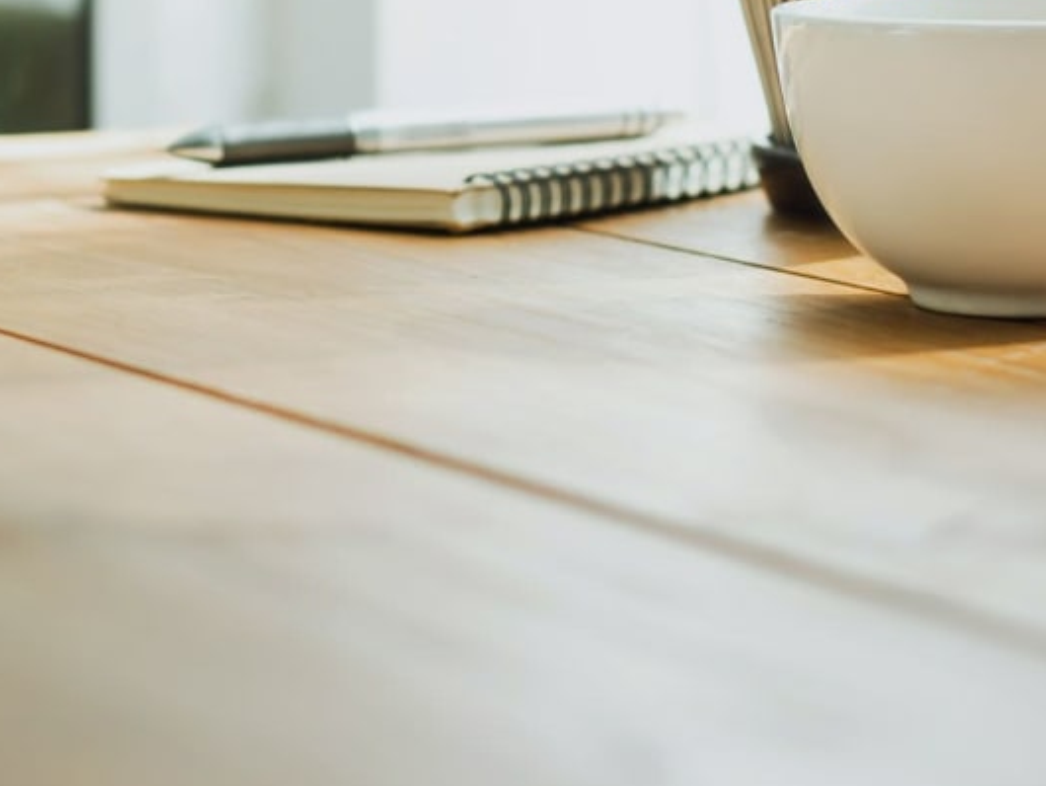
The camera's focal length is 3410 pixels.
- camera distance: the surface at (1027,158) less than the pen? Reply YES or NO.
- YES
- what is distance between the pen at (403,135) and the spiral notebook at (454,182)
- Best guess: 3.6 in.
- What's the range from the camera to the spiral notebook?
- The spiral notebook sits about 34.4 in away.
- Compute the depth of the surface at (812,83) in camera coordinates.
- About 30.5 in from the camera.
- Report the depth value at the surface at (997,66).
- The surface at (997,66) sits about 29.1 in away.
- Depth to the surface at (879,60), please.
- About 29.7 in.
- how far is the surface at (1027,158) from the surface at (879,60) in real life
- ~1.6 in
- How far is it from the surface at (997,66) over to the surface at (812,83)?
- Looks like 1.9 in.
